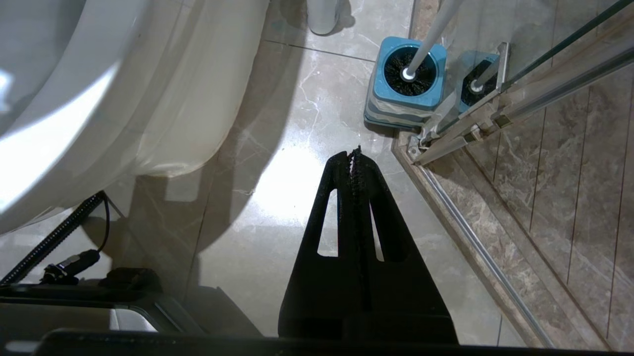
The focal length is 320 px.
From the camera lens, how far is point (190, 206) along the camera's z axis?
597mm

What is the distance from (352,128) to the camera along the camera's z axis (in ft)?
2.011

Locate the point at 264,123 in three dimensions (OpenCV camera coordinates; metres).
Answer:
(-0.092, -0.102, 0.610)

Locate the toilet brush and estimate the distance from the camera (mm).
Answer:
[405,73], 468 mm

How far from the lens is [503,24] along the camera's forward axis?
310 mm

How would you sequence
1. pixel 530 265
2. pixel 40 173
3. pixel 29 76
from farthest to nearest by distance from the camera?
1. pixel 530 265
2. pixel 29 76
3. pixel 40 173

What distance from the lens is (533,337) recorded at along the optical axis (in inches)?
20.36

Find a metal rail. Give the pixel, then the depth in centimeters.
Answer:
[477, 245], 53.6 centimeters

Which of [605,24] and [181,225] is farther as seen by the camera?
[181,225]

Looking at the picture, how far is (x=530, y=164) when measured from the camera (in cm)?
57.2

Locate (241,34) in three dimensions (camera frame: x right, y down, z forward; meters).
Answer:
(-0.117, -0.238, 0.532)

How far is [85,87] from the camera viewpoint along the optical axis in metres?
0.235

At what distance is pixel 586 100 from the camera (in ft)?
1.944

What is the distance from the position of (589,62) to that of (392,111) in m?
0.301

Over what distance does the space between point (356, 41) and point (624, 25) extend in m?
0.496

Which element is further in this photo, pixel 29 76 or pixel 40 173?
pixel 29 76

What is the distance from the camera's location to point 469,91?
0.367 m

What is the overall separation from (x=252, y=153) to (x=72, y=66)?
0.376 m

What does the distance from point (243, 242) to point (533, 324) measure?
51.2 cm
